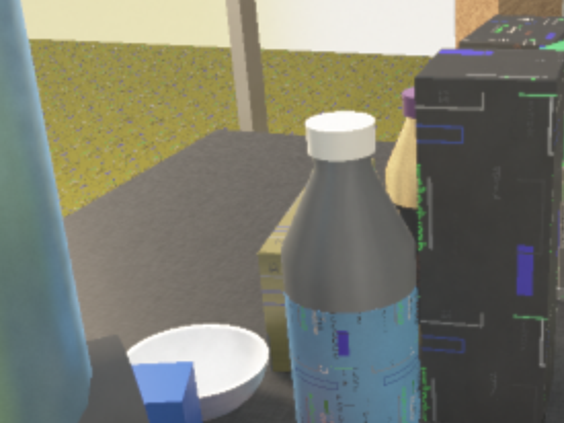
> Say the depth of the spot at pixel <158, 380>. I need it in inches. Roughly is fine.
20
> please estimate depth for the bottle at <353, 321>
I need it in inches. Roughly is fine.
17
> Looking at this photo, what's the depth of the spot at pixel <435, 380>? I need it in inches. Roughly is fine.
21
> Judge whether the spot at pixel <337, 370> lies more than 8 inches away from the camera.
yes
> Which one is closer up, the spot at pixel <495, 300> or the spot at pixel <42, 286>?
spot at pixel <42, 286>
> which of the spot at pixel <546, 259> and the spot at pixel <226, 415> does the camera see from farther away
spot at pixel <226, 415>
